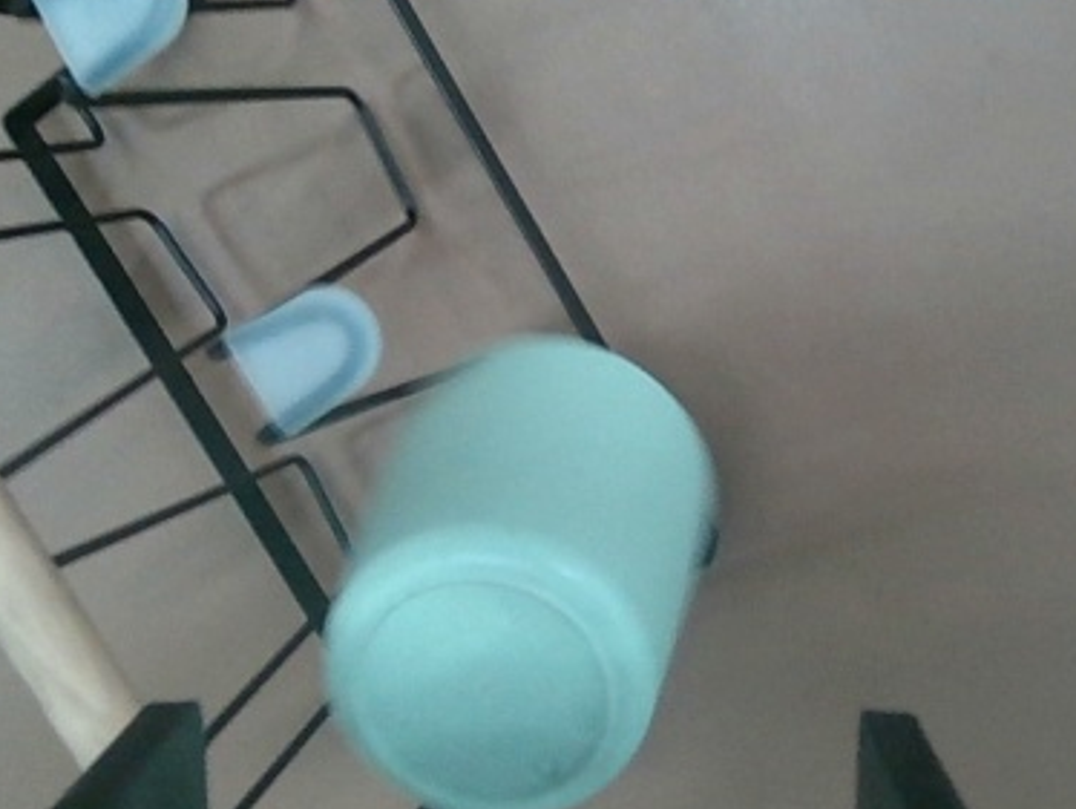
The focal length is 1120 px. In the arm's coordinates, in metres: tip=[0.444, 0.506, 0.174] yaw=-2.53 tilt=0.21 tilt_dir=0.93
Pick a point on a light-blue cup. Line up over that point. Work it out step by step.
Light-blue cup: pixel (527, 557)
Going straight down, the gripper lands at: (599, 614)
Gap right in the picture ≈ -0.014 m
Gap up in the picture ≈ 0.010 m
Picture right, in the arm's axes = (cos(yaw), sin(yaw)) = (cos(-2.53), sin(-2.53)) = (-0.819, -0.574)
Picture up, in the arm's axes = (-sin(yaw), cos(yaw)) = (0.574, -0.819)
Move = gap right × picture right + gap up × picture up = -0.014 × (-0.819, -0.574) + 0.010 × (0.574, -0.819) = (0.017, 0.000) m
New position = tip + move = (0.444, 0.506) + (0.017, 0.000) = (0.461, 0.506) m
Distance to move = √(0.017² + 0.000²) = 0.017 m
Lined up before the move (within 0.02 m)? 0.017 < 0.02, so yes
